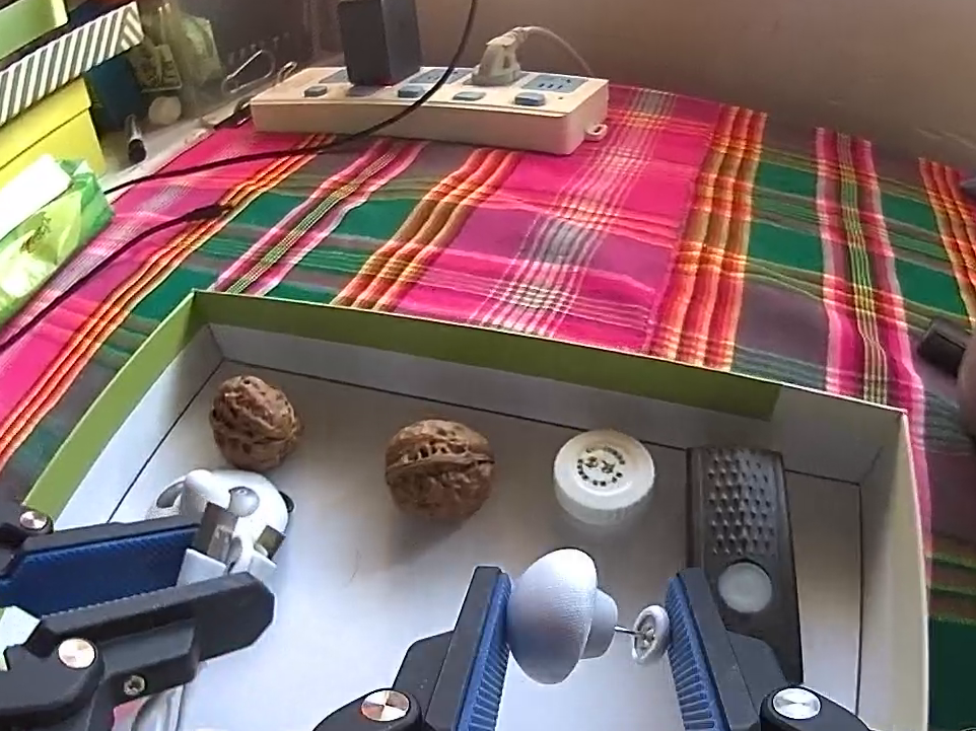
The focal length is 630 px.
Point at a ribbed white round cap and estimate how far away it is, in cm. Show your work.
Pixel: (604, 474)
Edges: (554, 478), (654, 478)
Span in pixels = 654 - 554 = 100 px
True span: about 2.6 cm
Depth = focal length * true span / span in pixels = 630 * 2.6 / 100 = 16.4 cm
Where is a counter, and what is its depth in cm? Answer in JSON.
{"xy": [586, 226], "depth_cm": 27.6}
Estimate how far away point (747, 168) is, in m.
0.330
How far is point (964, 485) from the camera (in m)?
0.185
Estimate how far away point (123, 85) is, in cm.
41.1
